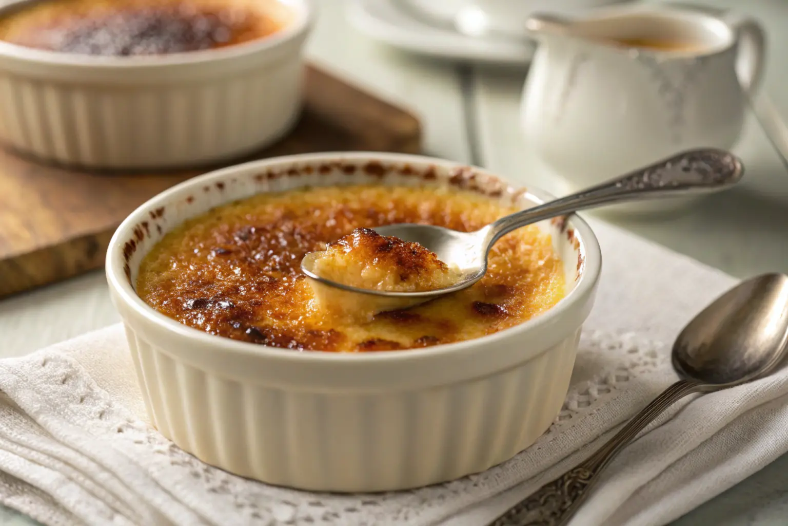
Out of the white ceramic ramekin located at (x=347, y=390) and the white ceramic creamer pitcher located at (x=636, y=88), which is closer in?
white ceramic ramekin
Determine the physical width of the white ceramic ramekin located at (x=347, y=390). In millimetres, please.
104
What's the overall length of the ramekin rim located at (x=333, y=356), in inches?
4.6
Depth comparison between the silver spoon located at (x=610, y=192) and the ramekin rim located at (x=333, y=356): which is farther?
silver spoon
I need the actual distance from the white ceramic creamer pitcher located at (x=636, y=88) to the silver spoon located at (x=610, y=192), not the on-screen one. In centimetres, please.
9.0
